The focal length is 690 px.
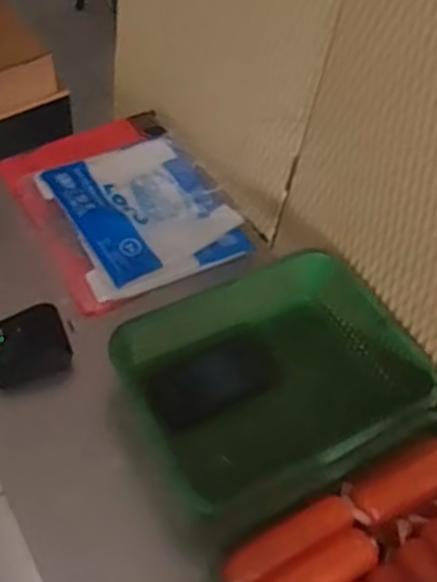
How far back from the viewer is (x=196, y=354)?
0.929 metres

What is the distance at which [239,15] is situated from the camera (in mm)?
1018

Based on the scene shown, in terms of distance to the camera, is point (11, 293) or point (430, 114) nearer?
point (430, 114)

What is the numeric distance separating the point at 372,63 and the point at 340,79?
0.065m

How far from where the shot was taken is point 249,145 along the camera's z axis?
1.122 m

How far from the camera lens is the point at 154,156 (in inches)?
46.19

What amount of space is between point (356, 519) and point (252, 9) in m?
0.692

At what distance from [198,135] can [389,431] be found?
25.87 inches

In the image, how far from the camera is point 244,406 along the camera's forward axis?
913mm

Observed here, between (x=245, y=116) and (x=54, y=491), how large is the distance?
632mm

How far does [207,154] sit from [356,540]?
28.78 inches

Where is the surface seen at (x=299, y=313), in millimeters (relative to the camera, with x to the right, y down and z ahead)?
(106, 26, 943)

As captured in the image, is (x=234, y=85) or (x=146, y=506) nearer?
(x=146, y=506)

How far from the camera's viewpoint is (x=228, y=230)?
41.52 inches

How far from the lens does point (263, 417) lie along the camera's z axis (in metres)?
0.907

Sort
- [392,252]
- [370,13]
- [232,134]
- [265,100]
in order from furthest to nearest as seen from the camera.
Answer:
1. [232,134]
2. [265,100]
3. [392,252]
4. [370,13]

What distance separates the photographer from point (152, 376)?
0.910 m

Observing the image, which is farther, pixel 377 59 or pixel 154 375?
pixel 154 375

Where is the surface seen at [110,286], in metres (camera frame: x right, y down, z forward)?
(-0.158, -0.008, 0.998)

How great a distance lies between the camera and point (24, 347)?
0.902 metres

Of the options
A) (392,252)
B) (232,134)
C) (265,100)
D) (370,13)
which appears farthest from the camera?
(232,134)

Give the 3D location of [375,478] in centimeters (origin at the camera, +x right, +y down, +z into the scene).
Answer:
(16.5, 19.7, 78.7)

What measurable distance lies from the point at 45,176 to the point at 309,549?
0.674 metres
